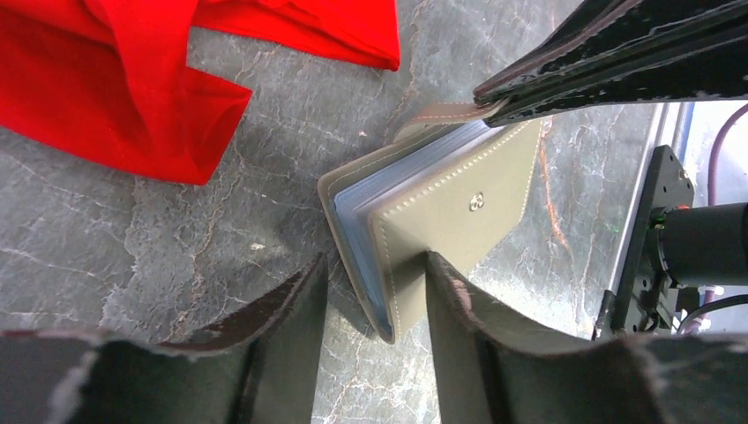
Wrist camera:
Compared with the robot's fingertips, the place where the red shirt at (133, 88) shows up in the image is higher.
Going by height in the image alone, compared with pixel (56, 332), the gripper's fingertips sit higher.
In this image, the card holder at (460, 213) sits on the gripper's right.
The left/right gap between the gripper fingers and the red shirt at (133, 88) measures 5.9 cm to the left.
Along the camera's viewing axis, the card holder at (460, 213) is 15.4 cm out.
